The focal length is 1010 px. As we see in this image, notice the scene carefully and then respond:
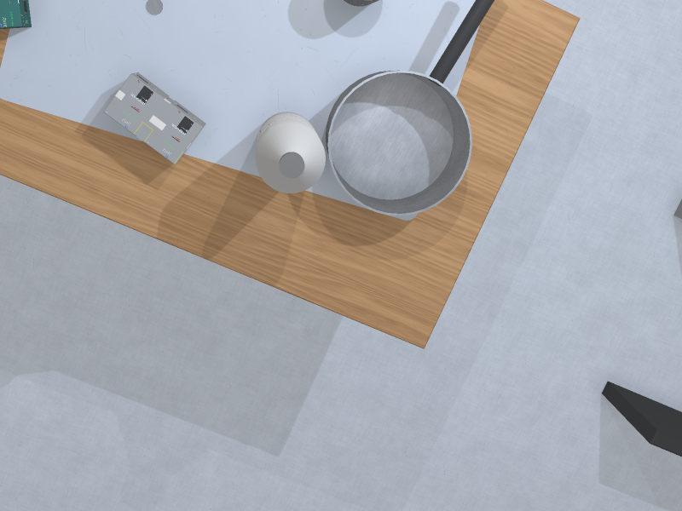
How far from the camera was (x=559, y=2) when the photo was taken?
6.978 feet

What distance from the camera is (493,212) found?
2.209 metres

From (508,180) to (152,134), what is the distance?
1.014 metres

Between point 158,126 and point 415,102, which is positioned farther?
point 415,102

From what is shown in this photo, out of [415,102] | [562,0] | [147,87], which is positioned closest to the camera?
[147,87]

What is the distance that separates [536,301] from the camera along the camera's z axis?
2.257 metres

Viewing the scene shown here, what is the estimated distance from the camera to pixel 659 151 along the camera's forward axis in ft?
7.241

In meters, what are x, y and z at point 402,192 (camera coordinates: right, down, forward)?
(0.093, -0.094, 1.515)

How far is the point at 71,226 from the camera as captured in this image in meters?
2.151

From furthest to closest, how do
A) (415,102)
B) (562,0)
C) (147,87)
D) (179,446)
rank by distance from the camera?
(179,446)
(562,0)
(415,102)
(147,87)

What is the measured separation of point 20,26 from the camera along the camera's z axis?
1.389 meters

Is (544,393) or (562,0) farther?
(544,393)

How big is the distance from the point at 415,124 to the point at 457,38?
0.579ft

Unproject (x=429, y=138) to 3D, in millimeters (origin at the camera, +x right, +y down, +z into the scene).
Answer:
(131, -174, 1502)

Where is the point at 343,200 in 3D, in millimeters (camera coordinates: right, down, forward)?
(4, -83, 1516)

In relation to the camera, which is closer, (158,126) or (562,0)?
(158,126)

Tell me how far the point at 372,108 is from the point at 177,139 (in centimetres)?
29.0

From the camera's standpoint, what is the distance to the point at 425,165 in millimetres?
1510

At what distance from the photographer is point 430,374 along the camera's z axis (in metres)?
2.274

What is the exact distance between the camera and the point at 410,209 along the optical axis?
1433 millimetres

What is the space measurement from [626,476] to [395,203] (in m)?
1.207

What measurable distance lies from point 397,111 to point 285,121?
0.252 meters

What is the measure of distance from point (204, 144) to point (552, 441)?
124.1 centimetres
